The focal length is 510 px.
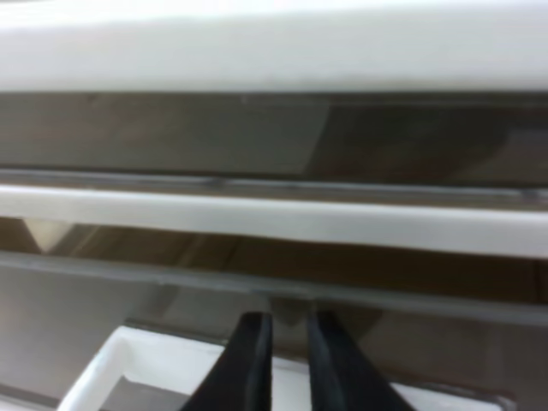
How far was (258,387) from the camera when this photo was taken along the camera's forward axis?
0.088 m

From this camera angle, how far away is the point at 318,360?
3.85 inches

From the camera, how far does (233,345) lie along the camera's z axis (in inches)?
3.91

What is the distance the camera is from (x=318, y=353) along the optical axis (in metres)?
0.098

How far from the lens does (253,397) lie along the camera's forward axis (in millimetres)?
84

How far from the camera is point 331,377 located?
0.287 ft

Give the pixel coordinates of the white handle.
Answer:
[155, 364]

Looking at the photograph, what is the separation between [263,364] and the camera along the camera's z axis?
97 millimetres
